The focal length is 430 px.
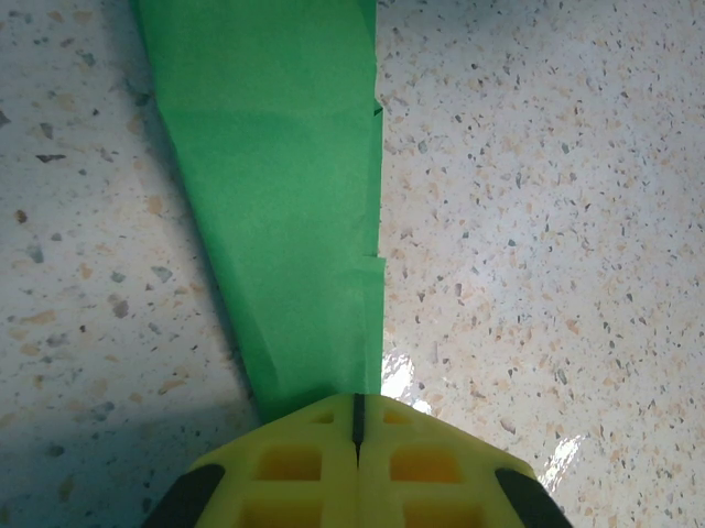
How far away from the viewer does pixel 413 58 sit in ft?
0.400

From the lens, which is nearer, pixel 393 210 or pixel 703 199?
pixel 393 210

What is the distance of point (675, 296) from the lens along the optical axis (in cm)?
16.5

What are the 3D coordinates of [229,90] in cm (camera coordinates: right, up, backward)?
(-2.6, 3.7, -9.1)

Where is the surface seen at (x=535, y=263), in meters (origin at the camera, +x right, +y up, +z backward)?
(0.056, 0.000, -0.131)

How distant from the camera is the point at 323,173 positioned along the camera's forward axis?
0.100 meters

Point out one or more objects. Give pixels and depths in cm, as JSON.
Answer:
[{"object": "green paper", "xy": [286, 198], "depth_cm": 9.5}]

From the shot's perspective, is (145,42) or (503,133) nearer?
(145,42)

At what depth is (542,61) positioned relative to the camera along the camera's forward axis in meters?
0.149

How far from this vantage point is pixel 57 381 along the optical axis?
0.073 metres

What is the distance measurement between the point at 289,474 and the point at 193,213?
0.053m

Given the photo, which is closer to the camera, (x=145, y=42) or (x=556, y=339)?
(x=145, y=42)

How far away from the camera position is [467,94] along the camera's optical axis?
12.9 cm

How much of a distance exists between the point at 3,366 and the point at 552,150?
0.156 metres

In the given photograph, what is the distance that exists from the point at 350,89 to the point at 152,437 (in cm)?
8.9

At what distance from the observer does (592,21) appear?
6.61 inches

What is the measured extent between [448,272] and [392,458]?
59mm

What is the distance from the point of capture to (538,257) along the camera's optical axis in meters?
0.132
